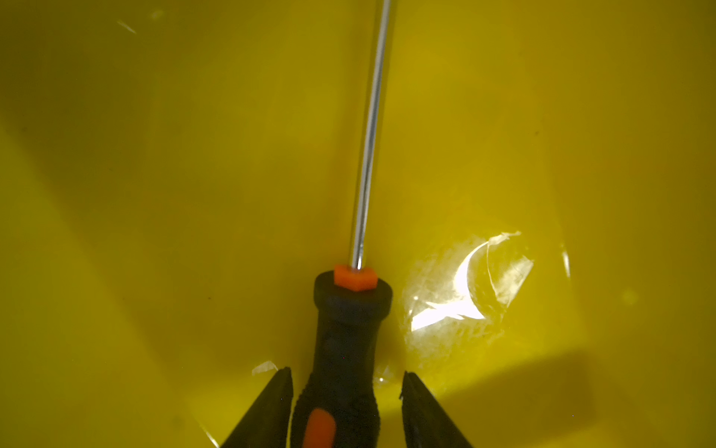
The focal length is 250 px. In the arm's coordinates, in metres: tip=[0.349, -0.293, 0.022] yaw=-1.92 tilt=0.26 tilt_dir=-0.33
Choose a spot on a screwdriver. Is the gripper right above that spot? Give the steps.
Screwdriver: at (351, 333)
Going straight down, the gripper lands at: (350, 374)
Offset right in the picture ~ 0.000 m
Offset up in the picture ~ 0.023 m
Picture right, in the arm's axes = (cos(yaw), sin(yaw)) = (cos(-1.92), sin(-1.92)) = (-0.342, -0.940)
Picture up, in the arm's axes = (-sin(yaw), cos(yaw)) = (0.940, -0.342)
Move = offset right * picture right + offset up * picture up = 0.000 * (-0.342, -0.940) + 0.023 * (0.940, -0.342) = (0.022, -0.008) m
New position = tip + move = (0.349, -0.293) + (0.022, -0.008) = (0.371, -0.301) m
Distance to move = sqrt(0.022**2 + (-0.008)**2) = 0.023 m
Lined up (within 0.02 m)? 0.023 >= 0.02, so no
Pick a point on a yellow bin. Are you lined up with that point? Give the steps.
Yellow bin: at (155, 194)
Going straight down, the gripper lands at: (350, 374)
Offset right in the picture ~ -0.066 m
Offset up in the picture ~ 0.062 m
Picture right, in the arm's axes = (cos(yaw), sin(yaw)) = (cos(-1.92), sin(-1.92)) = (-0.342, -0.940)
Picture up, in the arm's axes = (-sin(yaw), cos(yaw)) = (0.940, -0.342)
Move = offset right * picture right + offset up * picture up = -0.066 * (-0.342, -0.940) + 0.062 * (0.940, -0.342) = (0.081, 0.041) m
New position = tip + move = (0.349, -0.293) + (0.081, 0.041) = (0.430, -0.252) m
Distance to move = sqrt(0.081**2 + 0.041**2) = 0.091 m
Lined up (within 0.02 m)? 0.091 >= 0.02, so no
